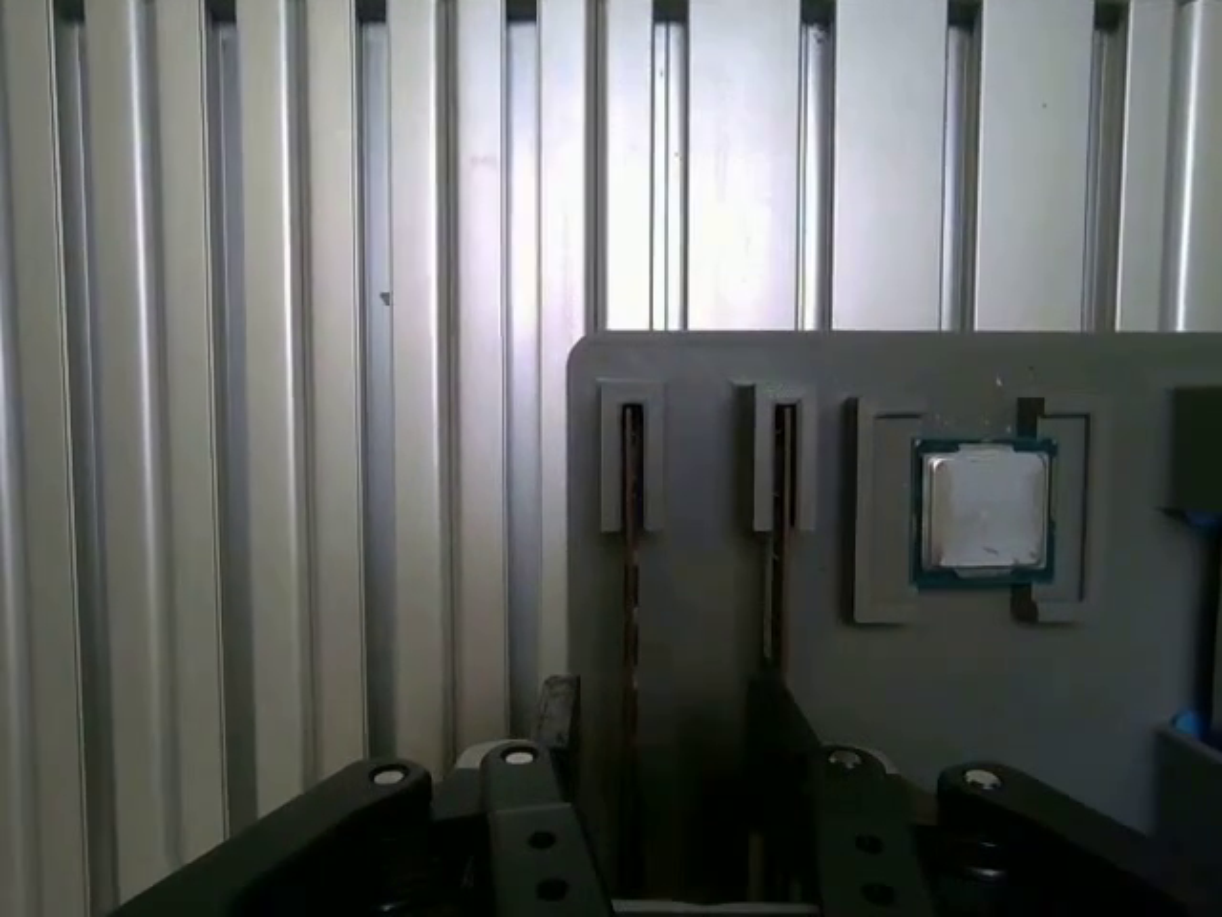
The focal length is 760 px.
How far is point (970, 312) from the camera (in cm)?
20.3
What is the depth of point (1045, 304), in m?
0.203
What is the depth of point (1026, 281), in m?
0.203
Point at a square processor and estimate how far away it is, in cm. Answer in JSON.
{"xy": [982, 514], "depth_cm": 18.7}
